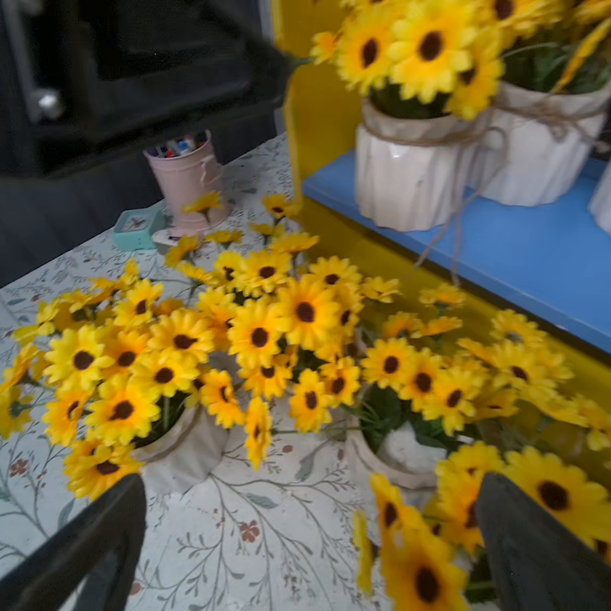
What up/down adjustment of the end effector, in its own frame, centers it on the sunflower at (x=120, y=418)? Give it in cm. 5.6 cm down
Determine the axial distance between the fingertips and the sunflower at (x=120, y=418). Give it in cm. 8.4 cm
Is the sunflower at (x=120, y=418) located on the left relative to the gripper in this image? yes
